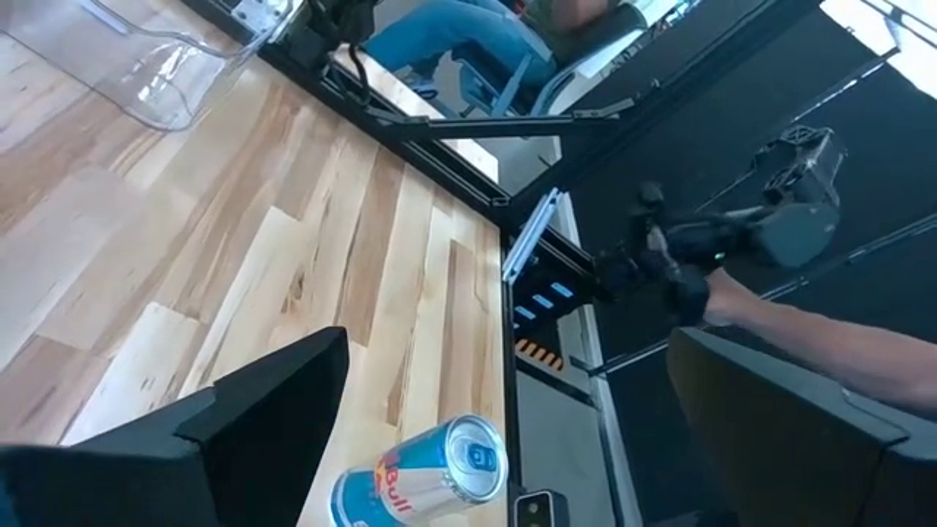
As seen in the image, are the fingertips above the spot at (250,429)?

Yes.

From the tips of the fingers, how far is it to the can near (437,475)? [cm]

That's about 20.7 cm.

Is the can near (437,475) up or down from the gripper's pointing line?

Move down.

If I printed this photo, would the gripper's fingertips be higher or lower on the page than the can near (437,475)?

In the photo, the gripper's fingertips appear higher than the can near (437,475).

